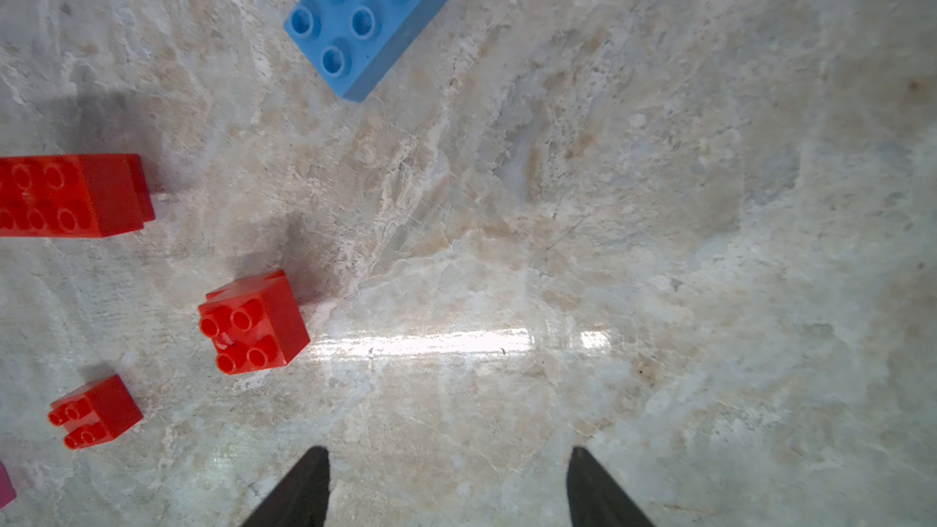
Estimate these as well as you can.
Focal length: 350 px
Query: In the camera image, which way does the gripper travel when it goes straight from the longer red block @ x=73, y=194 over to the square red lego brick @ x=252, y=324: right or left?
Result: right
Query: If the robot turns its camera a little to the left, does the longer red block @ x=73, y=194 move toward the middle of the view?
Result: yes
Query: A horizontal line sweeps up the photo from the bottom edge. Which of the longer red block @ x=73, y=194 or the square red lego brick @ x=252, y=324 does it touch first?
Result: the square red lego brick
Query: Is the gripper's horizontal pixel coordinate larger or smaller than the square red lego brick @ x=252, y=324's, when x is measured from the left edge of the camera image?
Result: larger
